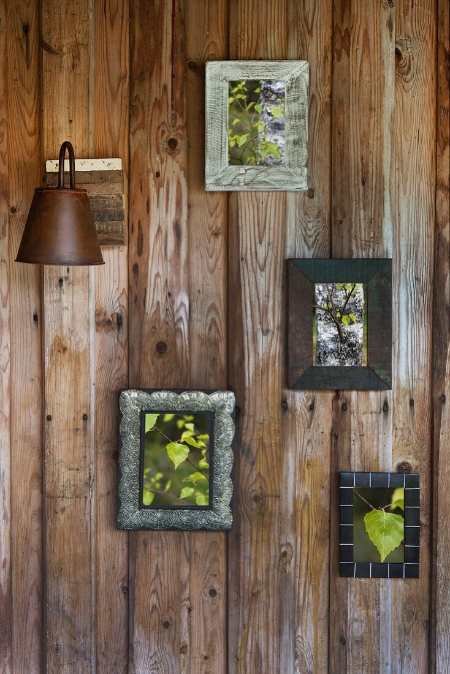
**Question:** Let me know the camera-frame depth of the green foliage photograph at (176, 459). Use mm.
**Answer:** approximately 1615 mm

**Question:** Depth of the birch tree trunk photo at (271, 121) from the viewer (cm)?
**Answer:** approximately 159.1 cm

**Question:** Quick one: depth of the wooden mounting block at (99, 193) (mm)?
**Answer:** approximately 1615 mm

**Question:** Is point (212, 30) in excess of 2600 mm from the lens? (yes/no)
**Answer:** no

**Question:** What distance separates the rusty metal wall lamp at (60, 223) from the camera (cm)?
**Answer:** approximately 147.7 cm

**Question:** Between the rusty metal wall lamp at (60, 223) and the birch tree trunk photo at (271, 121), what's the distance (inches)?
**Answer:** approximately 16.9 in

